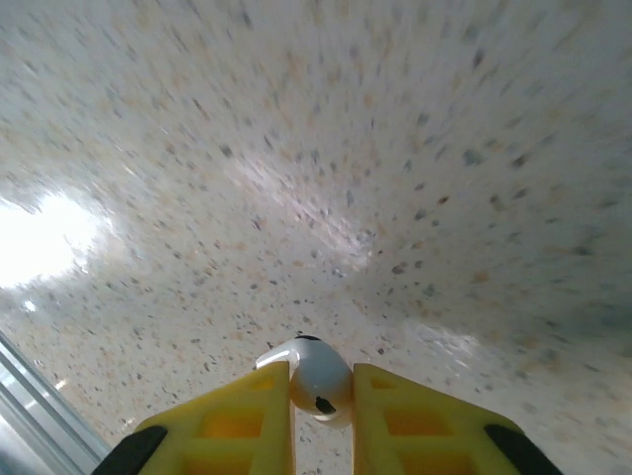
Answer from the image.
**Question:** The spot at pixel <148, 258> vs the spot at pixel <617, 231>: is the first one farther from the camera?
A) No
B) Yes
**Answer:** B) Yes

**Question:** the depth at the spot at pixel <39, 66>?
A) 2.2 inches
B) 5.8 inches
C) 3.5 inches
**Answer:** B) 5.8 inches

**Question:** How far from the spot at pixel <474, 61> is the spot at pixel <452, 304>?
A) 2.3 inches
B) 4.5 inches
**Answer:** A) 2.3 inches

